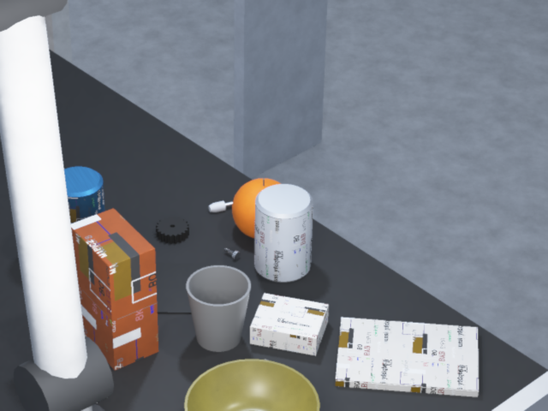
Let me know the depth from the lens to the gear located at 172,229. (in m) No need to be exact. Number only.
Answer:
2.1
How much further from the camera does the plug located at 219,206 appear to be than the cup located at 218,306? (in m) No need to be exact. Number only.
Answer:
0.3
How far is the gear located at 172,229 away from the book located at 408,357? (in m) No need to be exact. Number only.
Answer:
0.4
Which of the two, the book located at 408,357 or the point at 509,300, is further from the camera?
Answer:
point at 509,300
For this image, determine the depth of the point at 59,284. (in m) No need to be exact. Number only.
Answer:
1.6
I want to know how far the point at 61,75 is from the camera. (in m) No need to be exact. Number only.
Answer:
2.5
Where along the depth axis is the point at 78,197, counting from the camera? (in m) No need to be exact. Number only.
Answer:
2.0
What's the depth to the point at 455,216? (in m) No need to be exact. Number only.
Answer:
3.8
